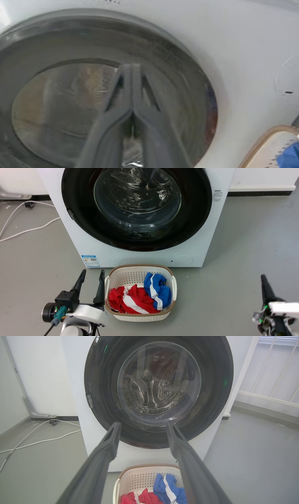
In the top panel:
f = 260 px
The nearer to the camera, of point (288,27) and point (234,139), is point (288,27).
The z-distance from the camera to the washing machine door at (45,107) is 53.0 centimetres.
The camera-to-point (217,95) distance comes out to 54.4 centimetres.
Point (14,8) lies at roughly 37.8 centimetres from the camera.
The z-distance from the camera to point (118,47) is 40.5 centimetres.
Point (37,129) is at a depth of 56.3 centimetres.
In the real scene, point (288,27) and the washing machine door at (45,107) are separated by 49.0 centimetres, point to point.
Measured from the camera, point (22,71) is 41.7 centimetres away.
